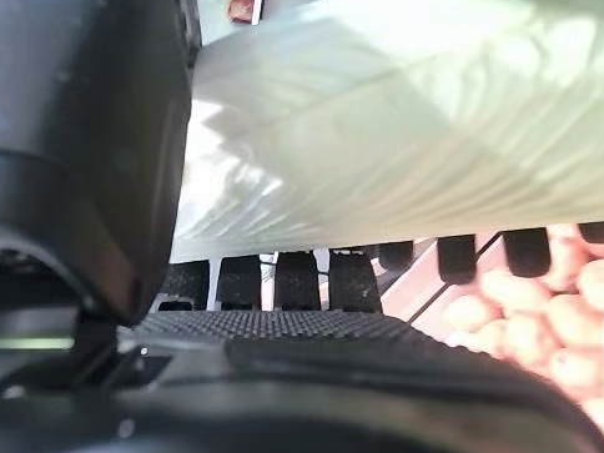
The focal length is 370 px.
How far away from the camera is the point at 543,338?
47.8cm

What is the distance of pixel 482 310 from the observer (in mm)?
583

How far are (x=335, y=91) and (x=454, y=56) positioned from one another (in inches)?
1.06

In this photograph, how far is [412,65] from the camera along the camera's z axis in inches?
3.43

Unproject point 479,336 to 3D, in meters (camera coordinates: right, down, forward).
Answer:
(0.237, 0.148, 0.552)

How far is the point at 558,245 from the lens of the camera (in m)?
0.528

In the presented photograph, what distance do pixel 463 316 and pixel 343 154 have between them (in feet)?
1.906

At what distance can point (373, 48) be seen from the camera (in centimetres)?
8.8

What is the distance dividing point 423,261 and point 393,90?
0.574 meters

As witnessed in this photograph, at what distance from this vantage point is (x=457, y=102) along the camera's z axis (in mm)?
89

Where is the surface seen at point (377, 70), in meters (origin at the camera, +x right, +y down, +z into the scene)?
(0.017, -0.036, 0.088)

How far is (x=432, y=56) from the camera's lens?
8.7 cm

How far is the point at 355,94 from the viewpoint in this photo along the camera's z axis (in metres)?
0.089

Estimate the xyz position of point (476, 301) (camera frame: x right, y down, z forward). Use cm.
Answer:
(25.2, 10.9, 59.6)

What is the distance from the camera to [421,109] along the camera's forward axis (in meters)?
0.089
